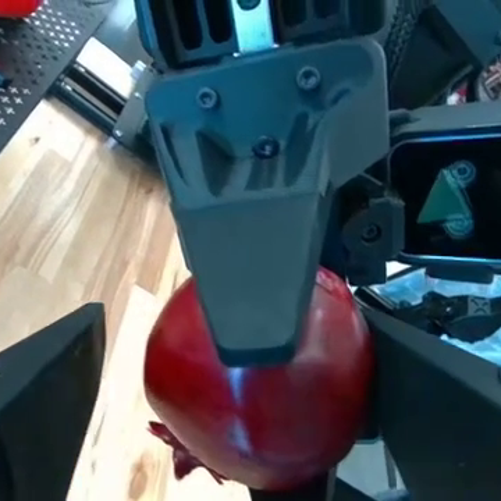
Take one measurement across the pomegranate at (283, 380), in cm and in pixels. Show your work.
True size: about 4.5 cm
Endpoints: (146, 392), (371, 373)
Size in pixels = sqrt((371 - 146)^2 + (392 - 373)^2) = 226 px
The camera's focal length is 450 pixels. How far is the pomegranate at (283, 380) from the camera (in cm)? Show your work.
Distance = focal length * true size / size in pixels = 450 * 4.5 / 226 = 9.0 cm
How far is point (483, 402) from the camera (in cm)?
6.4
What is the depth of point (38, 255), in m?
0.471
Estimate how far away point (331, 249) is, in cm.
14.9
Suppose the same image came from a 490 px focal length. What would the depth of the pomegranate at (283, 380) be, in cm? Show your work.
Distance = focal length * true size / size in pixels = 490 * 4.5 / 226 = 9.8 cm
